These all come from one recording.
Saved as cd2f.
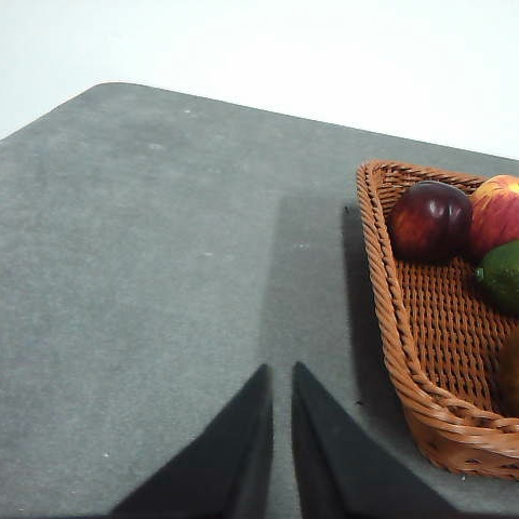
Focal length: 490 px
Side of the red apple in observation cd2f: right.
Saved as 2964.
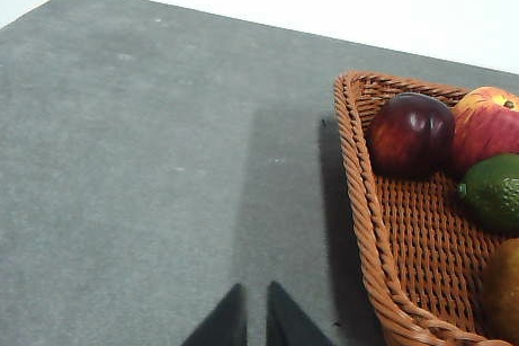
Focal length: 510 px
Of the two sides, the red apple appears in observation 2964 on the right.
